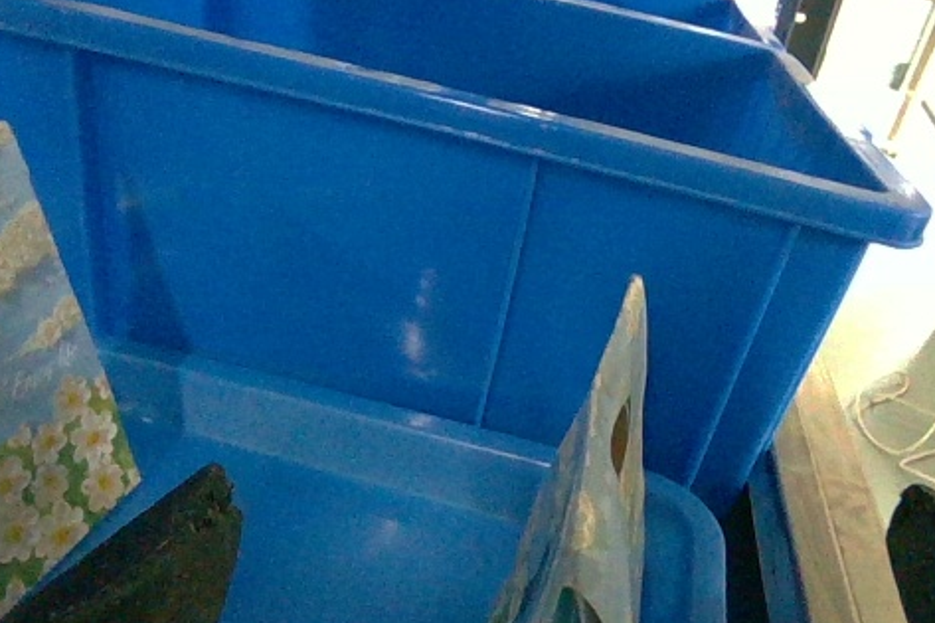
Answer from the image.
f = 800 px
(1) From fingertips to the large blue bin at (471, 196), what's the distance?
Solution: Roughly 21.7 cm.
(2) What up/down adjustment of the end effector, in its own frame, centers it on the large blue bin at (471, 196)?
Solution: Down 4.3 cm.
